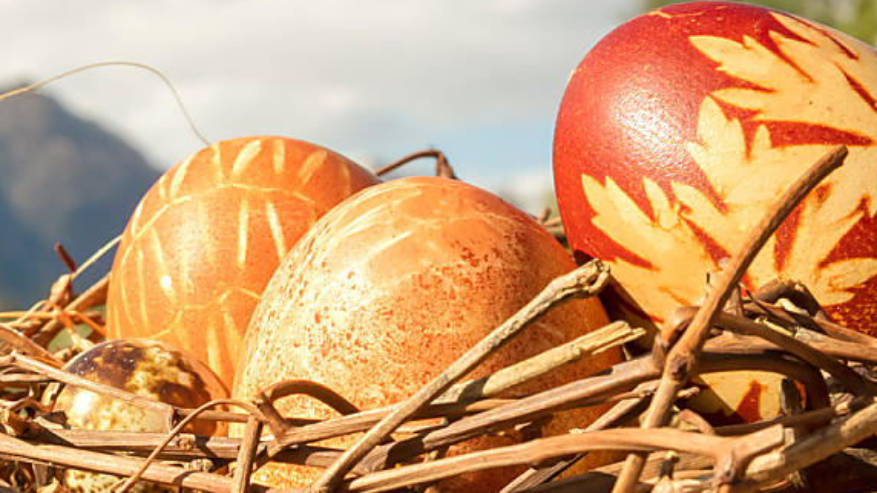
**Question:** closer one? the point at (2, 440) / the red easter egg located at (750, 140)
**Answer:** The point at (2, 440).

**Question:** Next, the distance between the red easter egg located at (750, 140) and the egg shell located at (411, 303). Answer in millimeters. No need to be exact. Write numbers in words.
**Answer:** Forty-four millimetres.

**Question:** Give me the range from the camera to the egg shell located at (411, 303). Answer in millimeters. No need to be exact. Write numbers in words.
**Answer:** Two hundred twenty-nine millimetres.

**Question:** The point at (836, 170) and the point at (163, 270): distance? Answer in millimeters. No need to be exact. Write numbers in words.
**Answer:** One hundred three millimetres.

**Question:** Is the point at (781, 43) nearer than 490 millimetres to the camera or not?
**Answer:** Yes.

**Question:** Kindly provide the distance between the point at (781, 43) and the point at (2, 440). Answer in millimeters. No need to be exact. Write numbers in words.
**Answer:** One hundred five millimetres.

